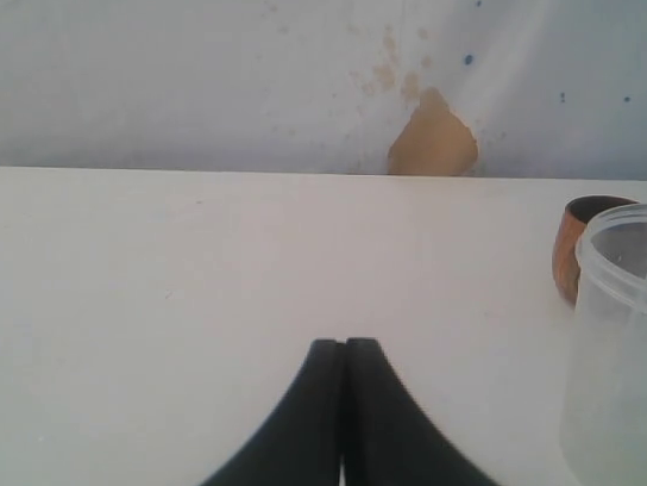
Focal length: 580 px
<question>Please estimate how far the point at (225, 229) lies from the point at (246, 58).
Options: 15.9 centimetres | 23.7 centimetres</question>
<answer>23.7 centimetres</answer>
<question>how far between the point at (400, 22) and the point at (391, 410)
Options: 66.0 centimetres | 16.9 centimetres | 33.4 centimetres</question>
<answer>66.0 centimetres</answer>
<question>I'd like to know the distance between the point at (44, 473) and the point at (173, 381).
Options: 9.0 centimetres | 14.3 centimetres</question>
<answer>9.0 centimetres</answer>
